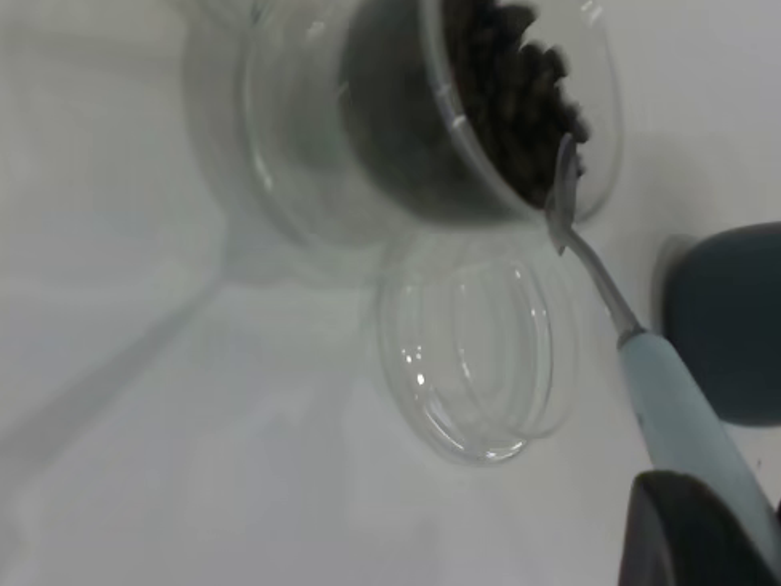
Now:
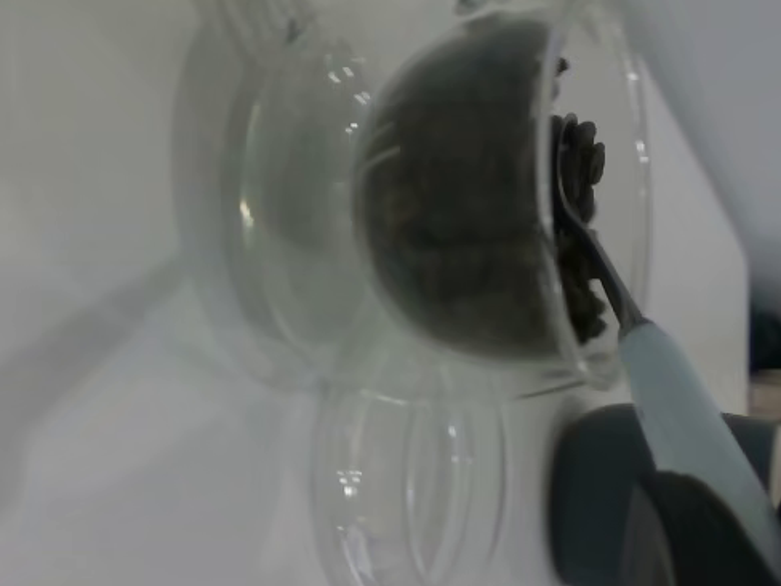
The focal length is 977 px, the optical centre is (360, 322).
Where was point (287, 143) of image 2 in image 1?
[289, 94]
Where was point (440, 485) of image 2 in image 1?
[517, 343]
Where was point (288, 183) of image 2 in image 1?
[297, 127]
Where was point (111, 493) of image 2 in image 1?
[197, 395]
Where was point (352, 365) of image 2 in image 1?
[399, 260]
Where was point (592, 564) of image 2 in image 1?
[703, 384]
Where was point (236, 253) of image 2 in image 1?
[262, 196]
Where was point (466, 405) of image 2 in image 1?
[533, 269]
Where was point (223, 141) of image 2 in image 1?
[229, 111]
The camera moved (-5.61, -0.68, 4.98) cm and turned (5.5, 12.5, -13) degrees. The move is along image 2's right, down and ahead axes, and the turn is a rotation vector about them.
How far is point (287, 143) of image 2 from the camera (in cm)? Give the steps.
Same point in image 1: (289, 94)
Lens distortion: small
Without the rotation = (289, 94) rotated by (-5.5, -12.5, 13) degrees = (117, 150)
Parallax in x = 117 − 287 = -170 px
Pixels from centre = 117 − 360 = -243 px
Depth = (focal length × move right − pixels from centre × move ahead) ÷ parallax = (977 × (-5.61) − (-243) × 4.98) ÷ (-170) = (-5480.97 − (-1210.14)) ÷ (-170) = -4270.83 ÷ (-170) = 25.1 cm
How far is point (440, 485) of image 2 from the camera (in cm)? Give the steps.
Same point in image 1: (517, 343)
Lens distortion: small
Without the rotation = (517, 343) rotated by (-5.5, -12.5, 13) degrees = (285, 447)
Parallax in x = 285 − 440 = -155 px
Pixels from centre = 285 − 360 = -75 px
Depth = (focal length × move right − pixels from centre × move ahead) ÷ parallax = (977 × (-5.61) − (-75) × 4.98) ÷ (-155) = (-5480.97 − (-373.5)) ÷ (-155) = -5107.47 ÷ (-155) = 33.0 cm
